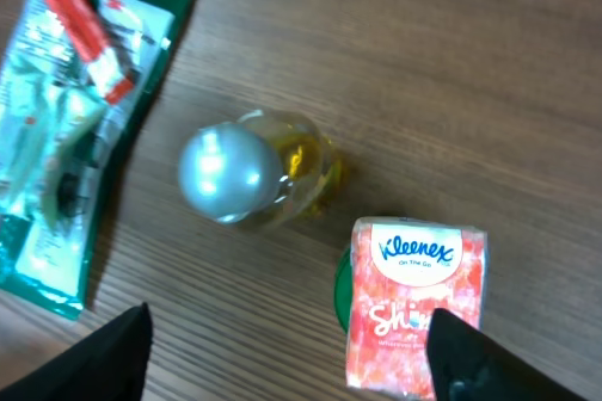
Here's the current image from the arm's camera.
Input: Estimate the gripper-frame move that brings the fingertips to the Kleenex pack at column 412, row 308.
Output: The TCP reaches the Kleenex pack at column 412, row 308 after a tool-frame translation of 5.2 cm to the right, 4.4 cm down and 5.6 cm forward.
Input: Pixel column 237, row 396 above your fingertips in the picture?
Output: No.
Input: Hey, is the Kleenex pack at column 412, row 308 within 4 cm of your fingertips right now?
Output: no
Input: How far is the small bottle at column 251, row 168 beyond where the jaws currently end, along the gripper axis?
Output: Only counting the approach direction, the small bottle at column 251, row 168 is forward of the fingertip plane by 4.4 cm.
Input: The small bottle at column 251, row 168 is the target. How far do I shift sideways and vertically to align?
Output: The end effector points straight at the small bottle at column 251, row 168 after shifting 1.2 cm to the left and 2.4 cm up.
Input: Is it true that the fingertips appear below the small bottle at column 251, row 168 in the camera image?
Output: Yes.
